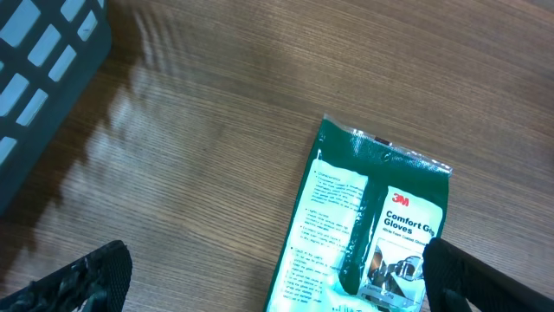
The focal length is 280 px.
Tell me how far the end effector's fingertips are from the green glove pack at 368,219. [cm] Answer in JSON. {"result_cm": 16.4}
